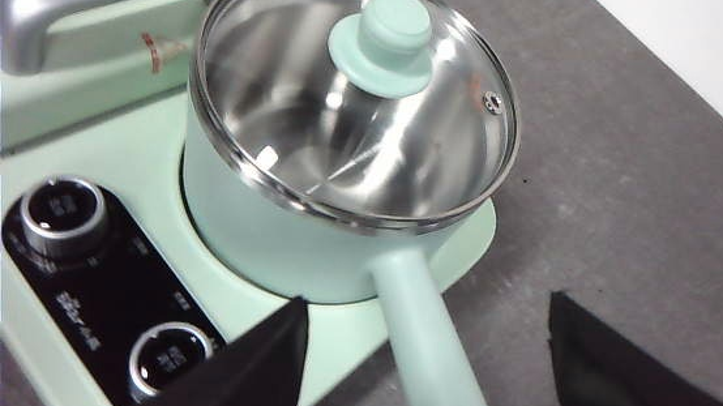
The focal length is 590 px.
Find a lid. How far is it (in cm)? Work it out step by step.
Location: (355, 132)
Endpoints: (197, 49), (517, 141)
Size in the image = sqrt((517 - 197)^2 + (141 - 49)^2) = 333 px
True size: about 15.6 cm
Distance from the camera = focal length * true size / size in the image = 590 * 15.6 / 333 = 27.6 cm
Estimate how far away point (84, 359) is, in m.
0.251
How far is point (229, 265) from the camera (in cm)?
29.6
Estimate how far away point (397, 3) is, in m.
0.253
